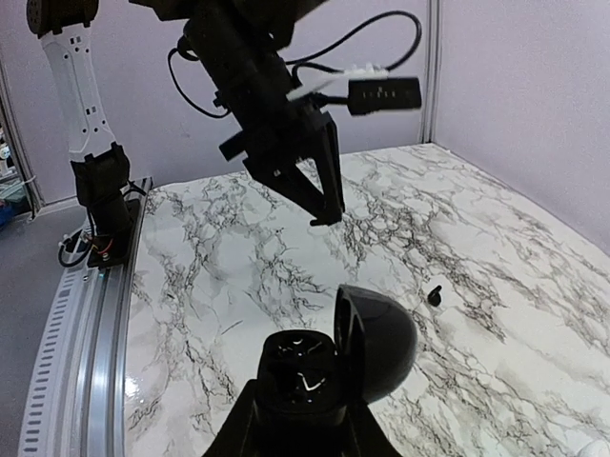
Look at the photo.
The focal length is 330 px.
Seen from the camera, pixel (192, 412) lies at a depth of 249 mm.
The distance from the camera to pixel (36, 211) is 592 mm.
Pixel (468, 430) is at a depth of 215 mm.
